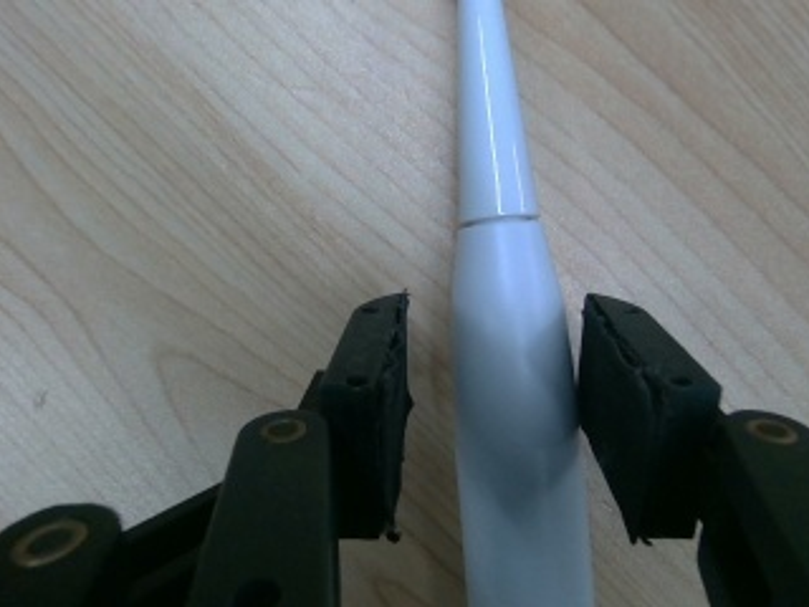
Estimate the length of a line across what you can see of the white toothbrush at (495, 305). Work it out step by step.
Actual span ≈ 1.8 cm
Endpoints: (453, 309), (562, 300)
Apparent span = √((562 − 453)² + (309 − 300)²) = 109 px
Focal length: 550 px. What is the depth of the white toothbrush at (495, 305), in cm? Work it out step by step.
Distance = focal length × actual span ÷ apparent span = 550 × 1.8 ÷ 109 = 9.1 cm
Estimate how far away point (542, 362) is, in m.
0.087
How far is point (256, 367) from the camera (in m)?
0.117
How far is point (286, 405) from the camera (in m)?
0.118
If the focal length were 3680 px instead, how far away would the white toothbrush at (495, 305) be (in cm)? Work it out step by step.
Distance = focal length × actual span ÷ apparent span = 3680 × 1.8 ÷ 109 = 60.8 cm
